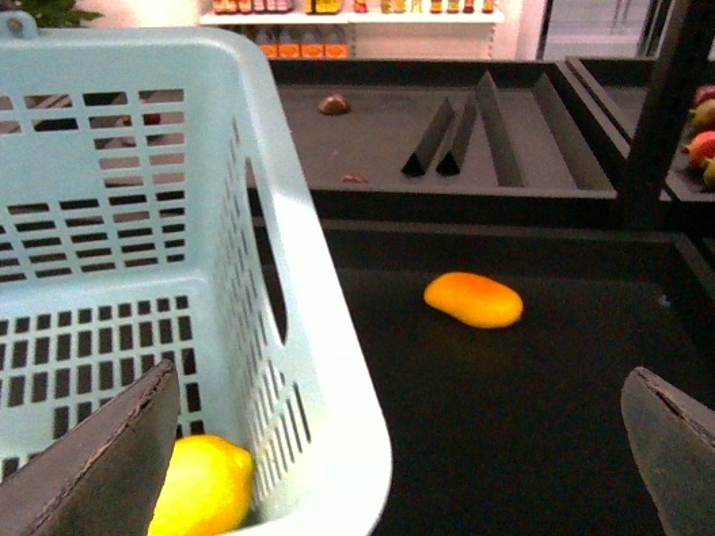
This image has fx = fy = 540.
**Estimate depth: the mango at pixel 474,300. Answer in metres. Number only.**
0.668

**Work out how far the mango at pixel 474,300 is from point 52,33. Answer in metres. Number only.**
0.516

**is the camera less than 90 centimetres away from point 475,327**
yes

